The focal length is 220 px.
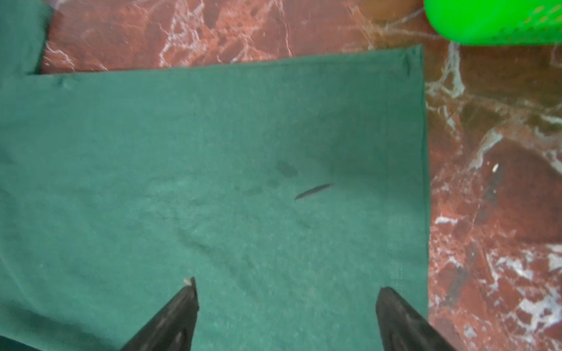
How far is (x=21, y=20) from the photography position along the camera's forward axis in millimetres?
243

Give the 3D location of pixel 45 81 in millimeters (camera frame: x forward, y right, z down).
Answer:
(236, -246, -93)

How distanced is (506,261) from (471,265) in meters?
0.02

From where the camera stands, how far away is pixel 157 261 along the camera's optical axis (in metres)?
0.21

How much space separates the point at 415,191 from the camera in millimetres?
167

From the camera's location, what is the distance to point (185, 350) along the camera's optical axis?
8.6 cm

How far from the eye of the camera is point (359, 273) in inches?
6.85

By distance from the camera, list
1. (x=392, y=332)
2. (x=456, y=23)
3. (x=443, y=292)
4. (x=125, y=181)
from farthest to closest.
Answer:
1. (x=125, y=181)
2. (x=443, y=292)
3. (x=456, y=23)
4. (x=392, y=332)

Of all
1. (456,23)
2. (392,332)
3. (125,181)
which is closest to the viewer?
(392,332)

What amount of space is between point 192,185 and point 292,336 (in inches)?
5.63

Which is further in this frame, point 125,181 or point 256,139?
point 125,181

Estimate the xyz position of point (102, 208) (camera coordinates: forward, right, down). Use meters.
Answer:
(0.218, -0.170, 0.029)

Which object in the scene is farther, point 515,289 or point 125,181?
point 125,181

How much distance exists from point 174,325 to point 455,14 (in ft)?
0.68

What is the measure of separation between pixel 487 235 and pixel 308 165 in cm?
13.6

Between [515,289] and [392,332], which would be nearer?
[392,332]

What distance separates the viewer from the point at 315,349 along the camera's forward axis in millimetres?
179

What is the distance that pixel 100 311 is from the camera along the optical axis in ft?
0.71

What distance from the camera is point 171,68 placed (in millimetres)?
208

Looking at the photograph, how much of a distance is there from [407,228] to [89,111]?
1.004ft

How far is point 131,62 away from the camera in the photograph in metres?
0.22

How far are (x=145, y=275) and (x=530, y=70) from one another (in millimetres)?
341

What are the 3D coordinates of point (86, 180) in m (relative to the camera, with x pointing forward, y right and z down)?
(0.222, -0.189, 0.004)
